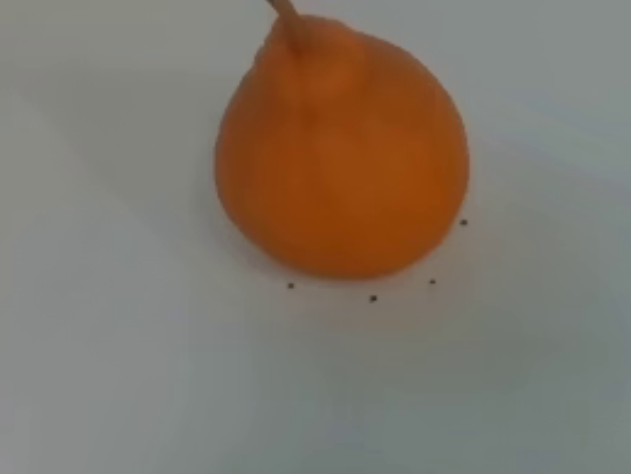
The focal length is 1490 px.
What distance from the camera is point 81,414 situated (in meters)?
0.45

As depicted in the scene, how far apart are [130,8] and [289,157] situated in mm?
187

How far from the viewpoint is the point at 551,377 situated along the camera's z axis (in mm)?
448

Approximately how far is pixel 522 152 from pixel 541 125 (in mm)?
16

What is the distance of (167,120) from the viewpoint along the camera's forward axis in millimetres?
544

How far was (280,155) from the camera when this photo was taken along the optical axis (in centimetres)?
42.9

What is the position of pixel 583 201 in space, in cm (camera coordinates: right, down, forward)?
(9.1, -1.3, 50.2)

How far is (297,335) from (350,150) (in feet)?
0.23

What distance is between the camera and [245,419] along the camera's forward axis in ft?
1.46

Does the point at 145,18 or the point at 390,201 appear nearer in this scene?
the point at 390,201

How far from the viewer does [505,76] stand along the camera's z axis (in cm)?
55.2

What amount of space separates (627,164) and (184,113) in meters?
0.16

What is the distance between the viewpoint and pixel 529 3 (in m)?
0.58

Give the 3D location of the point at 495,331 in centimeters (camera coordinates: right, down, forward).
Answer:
(5.6, 2.9, 46.3)

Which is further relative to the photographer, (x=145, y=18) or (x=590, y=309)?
(x=145, y=18)

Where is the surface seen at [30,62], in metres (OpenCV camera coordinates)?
(-0.103, -0.063, 0.570)

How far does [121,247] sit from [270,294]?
5.4 centimetres

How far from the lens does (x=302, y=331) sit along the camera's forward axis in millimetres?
468

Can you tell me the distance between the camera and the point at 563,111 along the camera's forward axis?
21.12 inches

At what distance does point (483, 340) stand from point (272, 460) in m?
0.08

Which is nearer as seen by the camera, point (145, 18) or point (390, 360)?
point (390, 360)
